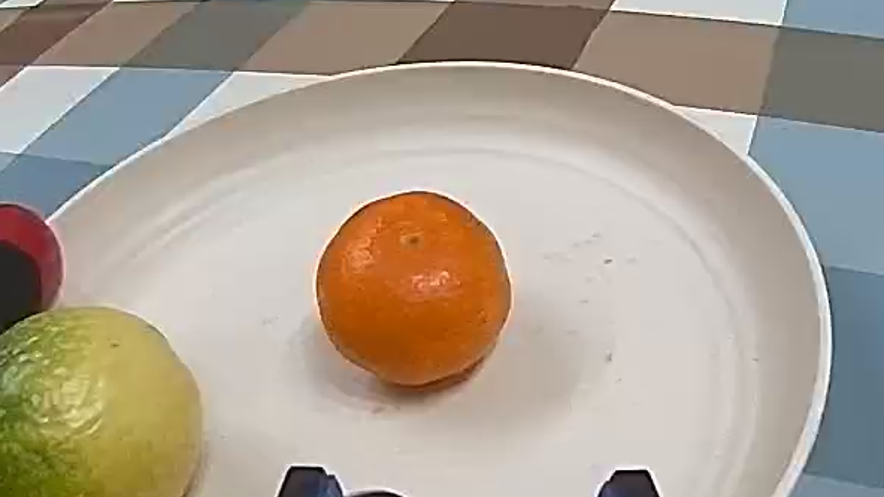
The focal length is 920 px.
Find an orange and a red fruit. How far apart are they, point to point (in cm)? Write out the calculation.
Orange: at (415, 287), depth: about 18.1 cm
Red fruit: at (8, 235), depth: about 18.0 cm
Gap across the image: about 8.9 cm
Depth gap = 18.1 - 18.0 = 0.1 cm
Straight-line distance = sqrt(gap across the image^2 + depth gap^2) = sqrt(8.9^2 + 0.1^2) = 8.9 cm
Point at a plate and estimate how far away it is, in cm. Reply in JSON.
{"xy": [723, 291], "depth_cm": 20.2}
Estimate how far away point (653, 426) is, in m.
0.183
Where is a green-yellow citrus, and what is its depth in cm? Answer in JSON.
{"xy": [76, 429], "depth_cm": 15.0}
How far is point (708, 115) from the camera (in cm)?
27.2
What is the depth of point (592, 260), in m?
0.223
